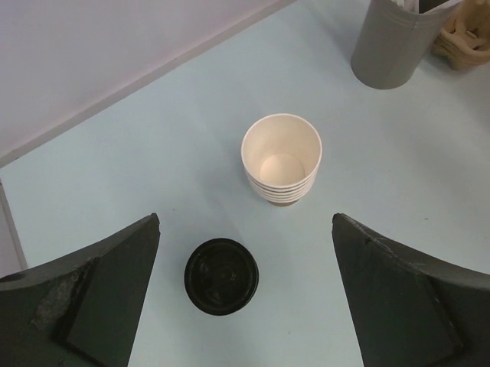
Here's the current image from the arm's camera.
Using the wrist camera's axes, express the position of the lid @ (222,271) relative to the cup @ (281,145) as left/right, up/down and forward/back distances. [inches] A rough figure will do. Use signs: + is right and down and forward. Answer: [-3, +6, -1]
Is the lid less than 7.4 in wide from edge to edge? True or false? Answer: True.
